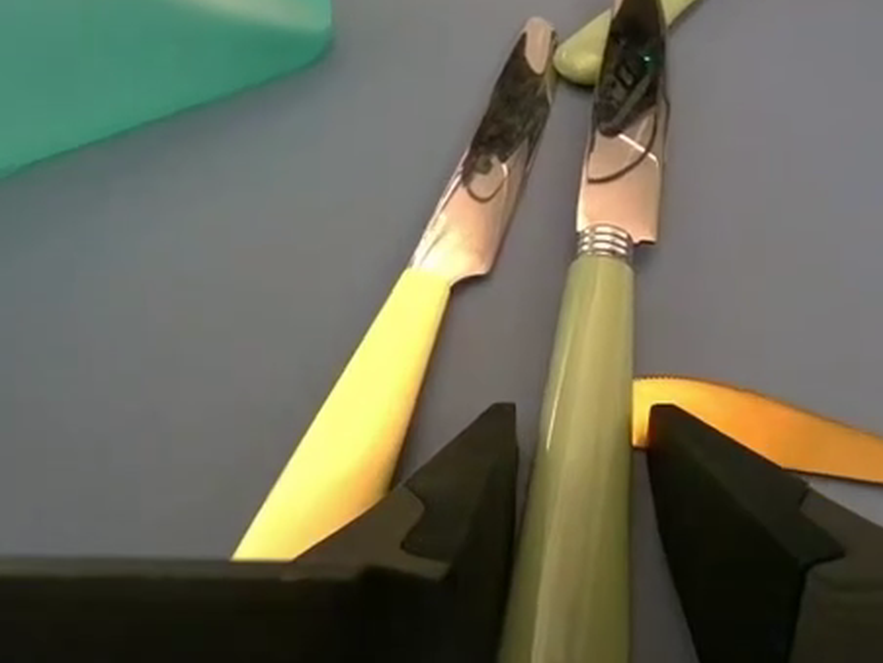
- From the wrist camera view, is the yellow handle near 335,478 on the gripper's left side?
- Yes
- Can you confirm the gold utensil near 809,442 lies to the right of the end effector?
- Yes
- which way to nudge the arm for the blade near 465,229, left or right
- Left
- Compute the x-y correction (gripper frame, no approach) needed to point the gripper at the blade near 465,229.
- 2.1 cm to the left, 3.1 cm up
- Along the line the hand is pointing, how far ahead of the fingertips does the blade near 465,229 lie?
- 2.1 cm
